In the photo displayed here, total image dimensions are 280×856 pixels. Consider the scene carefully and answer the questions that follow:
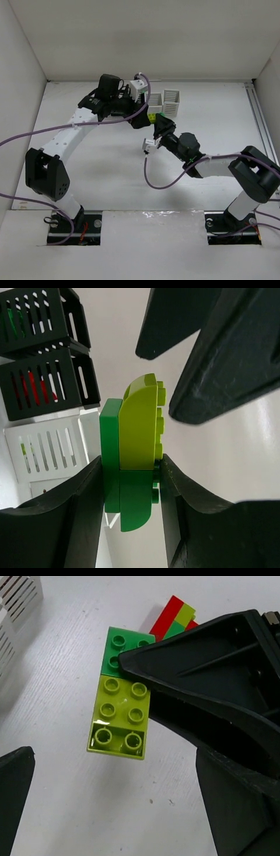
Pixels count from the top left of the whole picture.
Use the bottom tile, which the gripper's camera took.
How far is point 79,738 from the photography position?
1.155ft

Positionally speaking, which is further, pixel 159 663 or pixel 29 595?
pixel 29 595

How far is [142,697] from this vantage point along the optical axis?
16.0 cm

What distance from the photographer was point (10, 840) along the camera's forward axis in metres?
0.118

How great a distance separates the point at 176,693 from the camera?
0.523 feet

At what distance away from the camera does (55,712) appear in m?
0.350

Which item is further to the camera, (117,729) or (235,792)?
(117,729)

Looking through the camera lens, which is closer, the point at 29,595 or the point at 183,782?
the point at 29,595

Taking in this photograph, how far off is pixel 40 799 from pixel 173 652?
0.842 feet

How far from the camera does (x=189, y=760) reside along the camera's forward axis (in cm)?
38.3

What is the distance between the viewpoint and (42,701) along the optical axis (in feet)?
1.142

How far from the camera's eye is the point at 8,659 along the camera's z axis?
31.9cm

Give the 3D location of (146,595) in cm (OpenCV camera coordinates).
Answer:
(0.9, -17.5, 40.7)

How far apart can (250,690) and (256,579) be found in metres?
0.377

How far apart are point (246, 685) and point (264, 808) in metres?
0.100

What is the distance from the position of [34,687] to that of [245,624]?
26.9cm

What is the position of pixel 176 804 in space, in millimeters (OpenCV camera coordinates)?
(48, 117, 369)
